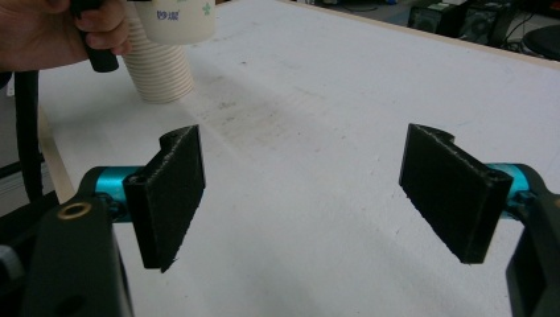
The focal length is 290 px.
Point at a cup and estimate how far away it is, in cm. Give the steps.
Pixel: (177, 20)
Edge pixels: (141, 22), (214, 22)
Apparent span = 214 - 141 = 73 px
Actual span ≈ 5.1 cm
Distance = focal length · actual span / apparent span = 290 · 5.1 / 73 = 20.3 cm
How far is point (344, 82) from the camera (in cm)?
36.4
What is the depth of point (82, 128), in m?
0.34
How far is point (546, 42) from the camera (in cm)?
87.1
